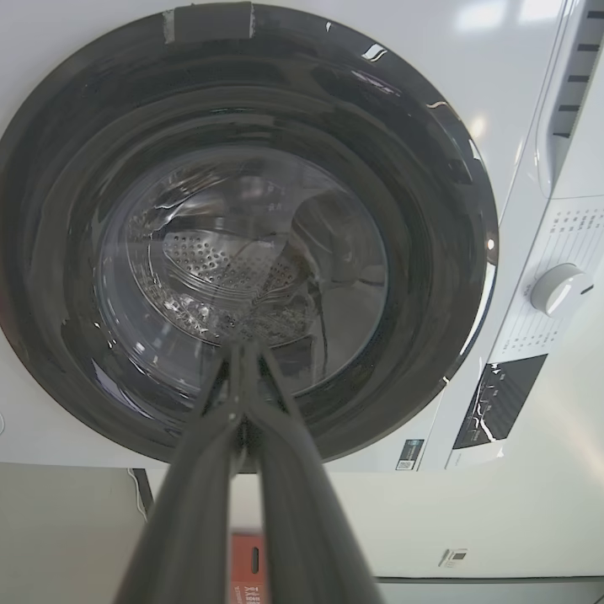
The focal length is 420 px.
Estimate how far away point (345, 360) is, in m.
0.48
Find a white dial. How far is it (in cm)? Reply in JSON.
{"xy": [565, 283], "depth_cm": 43.0}
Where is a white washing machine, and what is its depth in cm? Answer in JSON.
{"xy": [142, 179], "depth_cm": 39.8}
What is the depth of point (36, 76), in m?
0.35
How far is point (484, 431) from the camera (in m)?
0.58
